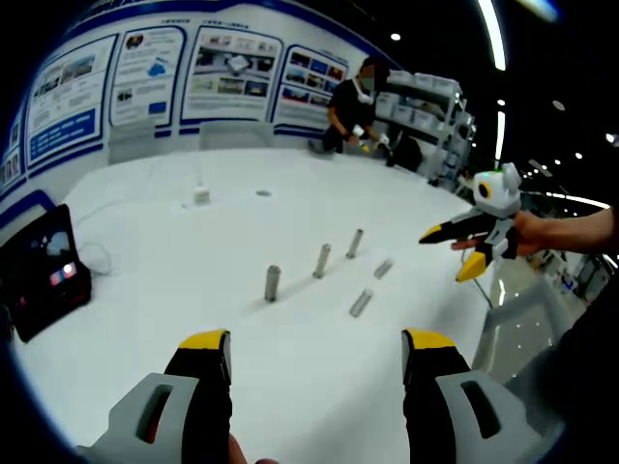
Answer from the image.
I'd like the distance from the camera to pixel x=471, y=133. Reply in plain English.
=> It's 238.3 centimetres away.
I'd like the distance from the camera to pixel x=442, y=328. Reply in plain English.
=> It's 26.4 centimetres away.
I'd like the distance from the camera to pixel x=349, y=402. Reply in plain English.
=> It's 16.1 centimetres away.
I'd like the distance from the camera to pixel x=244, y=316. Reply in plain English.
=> It's 22.8 centimetres away.
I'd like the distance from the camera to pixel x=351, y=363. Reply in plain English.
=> It's 20.3 centimetres away.
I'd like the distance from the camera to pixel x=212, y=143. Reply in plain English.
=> It's 86.3 centimetres away.
